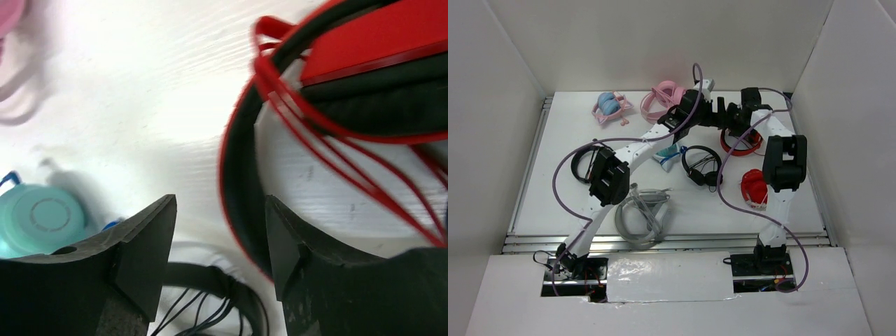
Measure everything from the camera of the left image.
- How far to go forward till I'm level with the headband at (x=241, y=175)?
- 2.4 cm.
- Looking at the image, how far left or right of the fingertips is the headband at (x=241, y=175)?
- Right 1.3 cm.
